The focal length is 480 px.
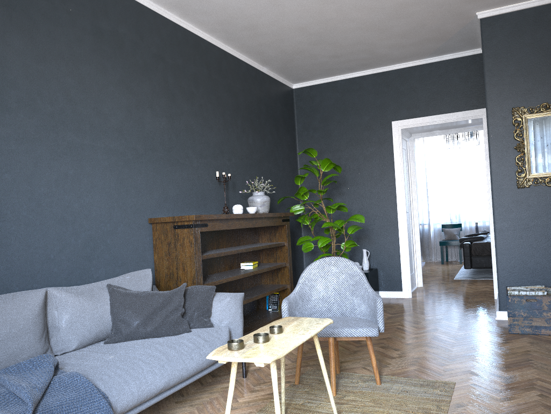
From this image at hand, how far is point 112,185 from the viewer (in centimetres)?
354

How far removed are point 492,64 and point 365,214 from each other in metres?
2.43

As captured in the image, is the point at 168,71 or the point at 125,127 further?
the point at 168,71

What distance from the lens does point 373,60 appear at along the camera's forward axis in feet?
19.5

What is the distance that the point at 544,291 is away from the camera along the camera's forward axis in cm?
413

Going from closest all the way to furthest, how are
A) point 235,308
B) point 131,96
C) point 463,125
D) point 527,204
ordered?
point 235,308 → point 131,96 → point 527,204 → point 463,125

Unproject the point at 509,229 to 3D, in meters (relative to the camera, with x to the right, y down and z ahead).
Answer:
(2.26, 0.15, 4.61)

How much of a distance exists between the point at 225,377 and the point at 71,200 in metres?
1.62

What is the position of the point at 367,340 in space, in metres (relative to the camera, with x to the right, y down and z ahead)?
(0.59, 0.80, 3.06)

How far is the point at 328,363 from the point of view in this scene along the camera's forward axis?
11.7ft

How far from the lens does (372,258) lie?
20.8 ft

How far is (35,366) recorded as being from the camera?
2.13 m

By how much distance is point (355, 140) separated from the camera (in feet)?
21.1

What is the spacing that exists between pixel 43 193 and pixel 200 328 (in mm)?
1306

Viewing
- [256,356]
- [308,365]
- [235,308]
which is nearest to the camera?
[256,356]

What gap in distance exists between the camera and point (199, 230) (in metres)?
3.77

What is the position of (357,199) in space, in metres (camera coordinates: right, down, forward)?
(1.10, -0.21, 6.42)

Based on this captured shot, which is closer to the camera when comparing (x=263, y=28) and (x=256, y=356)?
(x=256, y=356)

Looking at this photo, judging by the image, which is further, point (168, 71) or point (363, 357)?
point (168, 71)

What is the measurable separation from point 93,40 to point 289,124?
3.50m

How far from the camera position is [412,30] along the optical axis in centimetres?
504

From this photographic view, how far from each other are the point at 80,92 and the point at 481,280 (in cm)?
626

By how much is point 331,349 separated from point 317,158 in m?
4.05
